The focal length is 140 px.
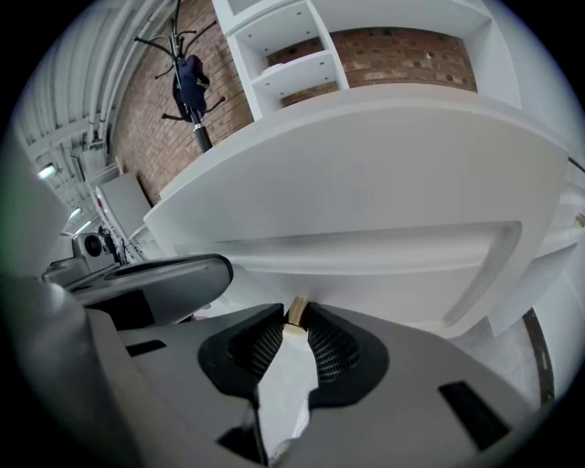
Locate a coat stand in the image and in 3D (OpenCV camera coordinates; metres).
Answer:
(202, 137), at (-0.384, -0.399, 0.431)

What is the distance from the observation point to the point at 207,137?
44.7 centimetres

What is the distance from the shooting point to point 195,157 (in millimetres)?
858

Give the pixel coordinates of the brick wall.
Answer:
[147,110]
